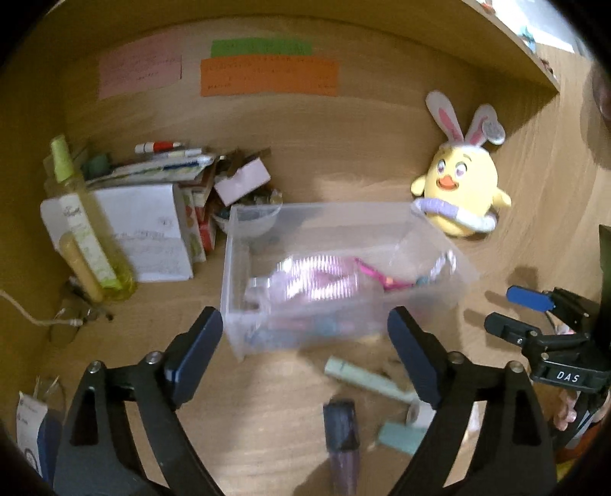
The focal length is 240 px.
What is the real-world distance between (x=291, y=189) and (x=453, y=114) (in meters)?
0.345

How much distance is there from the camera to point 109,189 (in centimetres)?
17.4

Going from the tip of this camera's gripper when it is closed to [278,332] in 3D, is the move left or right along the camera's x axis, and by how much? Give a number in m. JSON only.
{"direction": "left", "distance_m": 0.021}

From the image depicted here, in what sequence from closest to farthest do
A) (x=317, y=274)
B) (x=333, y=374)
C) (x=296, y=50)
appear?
(x=317, y=274)
(x=333, y=374)
(x=296, y=50)

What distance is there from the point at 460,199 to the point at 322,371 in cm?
33.8

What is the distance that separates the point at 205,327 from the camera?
88 mm

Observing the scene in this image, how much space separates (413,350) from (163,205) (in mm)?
237

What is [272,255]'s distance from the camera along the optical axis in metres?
0.324

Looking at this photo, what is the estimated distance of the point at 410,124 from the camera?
36.7 cm

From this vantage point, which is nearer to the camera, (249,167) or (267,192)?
(249,167)

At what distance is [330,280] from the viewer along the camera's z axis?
0.152m

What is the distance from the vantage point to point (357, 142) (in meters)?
0.372

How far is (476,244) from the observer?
37.9cm

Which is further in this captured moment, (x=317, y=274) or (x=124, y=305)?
(x=124, y=305)

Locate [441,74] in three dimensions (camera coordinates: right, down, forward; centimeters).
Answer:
(26.4, -33.4, 30.2)

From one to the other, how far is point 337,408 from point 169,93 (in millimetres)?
427

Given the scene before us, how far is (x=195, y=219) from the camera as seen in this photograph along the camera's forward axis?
0.271 m

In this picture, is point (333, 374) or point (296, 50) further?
point (296, 50)

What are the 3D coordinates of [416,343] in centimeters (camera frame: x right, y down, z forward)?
(4.3, 3.7, 7.8)

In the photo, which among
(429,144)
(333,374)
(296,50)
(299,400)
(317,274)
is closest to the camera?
(317,274)

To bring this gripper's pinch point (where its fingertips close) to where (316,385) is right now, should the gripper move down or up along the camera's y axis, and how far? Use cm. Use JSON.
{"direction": "down", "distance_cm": 9.1}

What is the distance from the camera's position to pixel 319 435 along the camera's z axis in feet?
0.487

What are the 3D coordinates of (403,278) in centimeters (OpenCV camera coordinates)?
(13.6, 4.3, 30.2)

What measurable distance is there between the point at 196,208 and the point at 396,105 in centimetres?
36.7

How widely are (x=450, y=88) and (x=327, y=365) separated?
1.713ft

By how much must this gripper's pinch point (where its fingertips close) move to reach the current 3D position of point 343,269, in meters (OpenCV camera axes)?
(0.026, -0.020, 0.026)

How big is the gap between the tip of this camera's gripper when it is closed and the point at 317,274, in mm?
27
